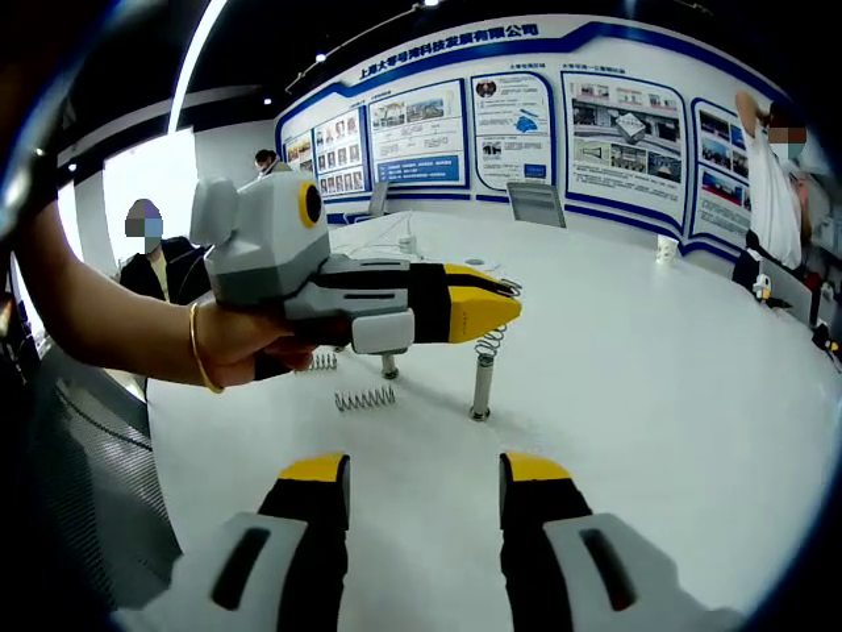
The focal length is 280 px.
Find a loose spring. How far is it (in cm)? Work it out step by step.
Pixel: (363, 398)
Edges: (334, 402), (395, 396)
Apparent size = sqrt((395 - 334)**2 + (402 - 396)**2) = 61 px
True size ~ 5.3 cm
Depth = focal length * true size / apparent size = 280 * 5.3 / 61 = 24.3 cm
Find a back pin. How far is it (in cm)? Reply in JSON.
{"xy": [388, 366], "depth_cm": 25.4}
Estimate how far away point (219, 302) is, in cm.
12.6
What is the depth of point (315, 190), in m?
0.135
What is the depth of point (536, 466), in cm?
8.5
